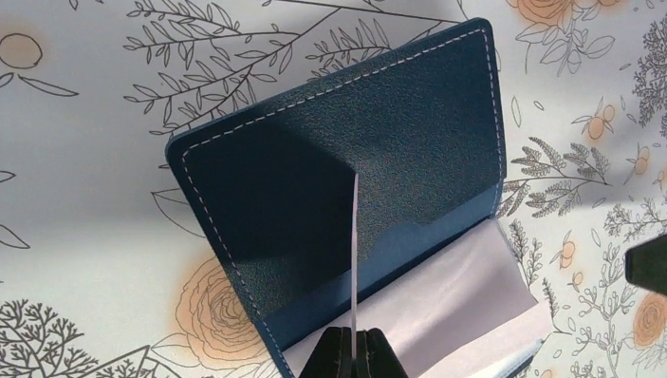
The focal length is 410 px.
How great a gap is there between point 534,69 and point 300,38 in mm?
103

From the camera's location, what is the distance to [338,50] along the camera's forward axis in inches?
5.18

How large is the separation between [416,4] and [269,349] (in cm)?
12.4

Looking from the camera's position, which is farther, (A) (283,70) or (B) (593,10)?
(B) (593,10)

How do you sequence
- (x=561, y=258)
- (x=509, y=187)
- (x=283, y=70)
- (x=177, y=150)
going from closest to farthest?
(x=177, y=150) < (x=283, y=70) < (x=509, y=187) < (x=561, y=258)

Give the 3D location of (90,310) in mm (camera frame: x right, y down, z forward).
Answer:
(-67, 33, 113)

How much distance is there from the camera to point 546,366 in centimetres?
20.8

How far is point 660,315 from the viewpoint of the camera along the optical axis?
25.1 centimetres

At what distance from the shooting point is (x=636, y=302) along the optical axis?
0.235m

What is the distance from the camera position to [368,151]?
4.79 inches

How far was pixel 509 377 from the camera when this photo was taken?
160 millimetres

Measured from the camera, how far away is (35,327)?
10.9 centimetres

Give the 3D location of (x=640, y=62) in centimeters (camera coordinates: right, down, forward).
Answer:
(15.3, -6.3, 19.9)

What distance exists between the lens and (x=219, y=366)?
0.132 metres

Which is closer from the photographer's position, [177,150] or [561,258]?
[177,150]

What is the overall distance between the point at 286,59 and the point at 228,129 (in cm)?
3.4

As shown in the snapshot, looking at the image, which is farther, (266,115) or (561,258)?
(561,258)

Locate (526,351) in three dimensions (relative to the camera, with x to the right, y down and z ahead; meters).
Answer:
(0.076, 0.064, 0.157)

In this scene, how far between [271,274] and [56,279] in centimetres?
5.6

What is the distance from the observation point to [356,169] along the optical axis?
0.122 metres

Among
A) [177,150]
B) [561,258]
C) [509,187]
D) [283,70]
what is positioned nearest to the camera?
[177,150]

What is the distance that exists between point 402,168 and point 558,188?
0.102 metres

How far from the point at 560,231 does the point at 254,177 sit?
15.7cm
